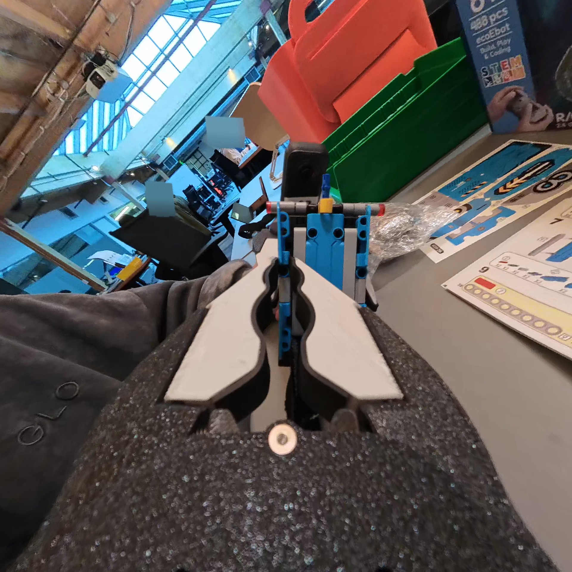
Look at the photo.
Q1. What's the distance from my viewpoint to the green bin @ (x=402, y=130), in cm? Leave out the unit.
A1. 33.9

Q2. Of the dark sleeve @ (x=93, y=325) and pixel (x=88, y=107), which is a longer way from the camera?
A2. pixel (x=88, y=107)

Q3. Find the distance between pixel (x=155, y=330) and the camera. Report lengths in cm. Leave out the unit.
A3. 40.4

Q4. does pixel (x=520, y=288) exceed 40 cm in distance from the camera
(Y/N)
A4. N

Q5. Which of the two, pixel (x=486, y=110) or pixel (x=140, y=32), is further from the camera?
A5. pixel (x=140, y=32)

